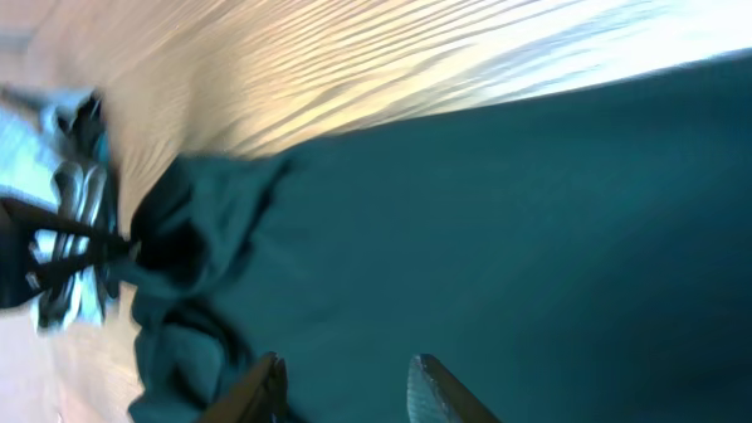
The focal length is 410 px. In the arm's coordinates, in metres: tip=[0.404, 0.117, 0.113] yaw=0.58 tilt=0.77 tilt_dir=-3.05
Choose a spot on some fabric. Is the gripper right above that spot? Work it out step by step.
Fabric: pixel (513, 238)
Spot straight below the gripper: (519, 282)
Error right in the image ≈ -0.003 m
Error up in the image ≈ 0.020 m
Image right, in the arm's axes = (cos(yaw), sin(yaw)) = (cos(0.58), sin(0.58)) = (0.836, 0.548)
Image up, in the arm's axes = (-sin(yaw), cos(yaw)) = (-0.548, 0.836)
Move = error right * image right + error up * image up = -0.003 * (0.836, 0.548) + 0.020 * (-0.548, 0.836) = (-0.013, 0.015) m
Goal = tip + move = (0.404, 0.117) + (-0.013, 0.015) = (0.391, 0.132) m
Length of the move = sqrt((-0.013)^2 + 0.015^2) = 0.01985 m
Lined up (within 0.02 m)? 0.01985 < 0.02, so yes
